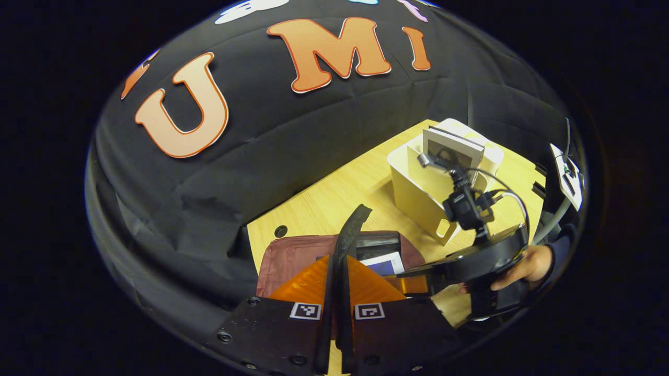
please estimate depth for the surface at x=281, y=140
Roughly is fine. 49 cm
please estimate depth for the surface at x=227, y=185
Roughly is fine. 51 cm
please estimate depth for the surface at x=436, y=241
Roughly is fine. 38 cm
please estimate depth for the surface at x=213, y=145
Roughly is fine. 39 cm
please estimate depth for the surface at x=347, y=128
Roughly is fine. 58 cm
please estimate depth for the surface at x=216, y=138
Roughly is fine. 38 cm
